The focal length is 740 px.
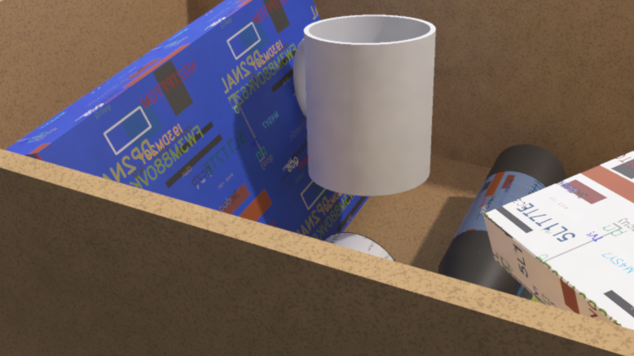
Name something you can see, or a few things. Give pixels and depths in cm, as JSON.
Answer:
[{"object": "mug", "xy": [367, 102], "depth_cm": 47.0}]

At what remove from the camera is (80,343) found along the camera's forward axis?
0.421m

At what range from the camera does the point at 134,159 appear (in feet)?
1.447

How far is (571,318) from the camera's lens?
0.250 metres

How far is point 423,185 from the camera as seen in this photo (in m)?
0.681

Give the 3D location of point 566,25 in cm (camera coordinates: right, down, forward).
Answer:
(19.7, -12.0, 58.7)

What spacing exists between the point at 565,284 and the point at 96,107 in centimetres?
27.6

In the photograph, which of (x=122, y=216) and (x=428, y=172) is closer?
(x=122, y=216)

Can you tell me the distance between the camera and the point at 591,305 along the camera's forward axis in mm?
298

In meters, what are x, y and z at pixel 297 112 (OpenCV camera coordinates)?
(-0.015, -0.051, 0.572)

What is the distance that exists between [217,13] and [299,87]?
0.271 ft

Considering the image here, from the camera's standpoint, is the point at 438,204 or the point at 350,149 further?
the point at 438,204

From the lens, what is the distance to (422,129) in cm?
49.4

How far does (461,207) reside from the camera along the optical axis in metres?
0.651

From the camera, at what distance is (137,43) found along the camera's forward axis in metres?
0.685

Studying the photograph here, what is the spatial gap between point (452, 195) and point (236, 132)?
0.780 ft

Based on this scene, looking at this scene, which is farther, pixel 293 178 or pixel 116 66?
pixel 116 66

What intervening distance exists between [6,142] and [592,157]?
48.5 centimetres
